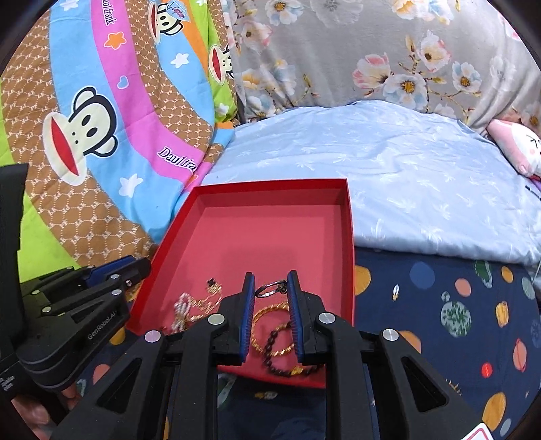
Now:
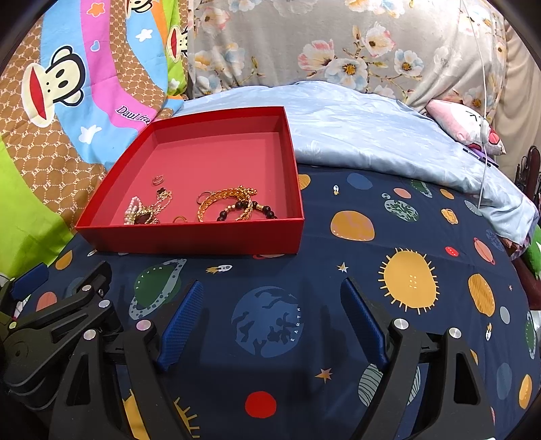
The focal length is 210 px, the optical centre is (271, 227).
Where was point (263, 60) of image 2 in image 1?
[315, 77]
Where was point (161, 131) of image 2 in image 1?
[207, 196]
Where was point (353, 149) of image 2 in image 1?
[421, 233]
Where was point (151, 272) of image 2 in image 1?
hidden
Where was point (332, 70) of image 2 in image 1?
[390, 87]
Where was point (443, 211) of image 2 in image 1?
[498, 307]
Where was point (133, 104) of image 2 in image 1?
[176, 145]
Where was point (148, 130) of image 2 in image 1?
[191, 196]
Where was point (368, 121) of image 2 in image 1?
[434, 162]
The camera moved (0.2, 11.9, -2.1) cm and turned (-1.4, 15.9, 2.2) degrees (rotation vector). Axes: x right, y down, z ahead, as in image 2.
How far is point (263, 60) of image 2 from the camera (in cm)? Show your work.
In image 1: (315, 77)
Lens distortion: too large to triangulate
Depth ≈ 78.4 cm
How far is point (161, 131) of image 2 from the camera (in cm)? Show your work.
In image 1: (207, 196)
Lens distortion: too large to triangulate
Depth ≈ 31.1 cm
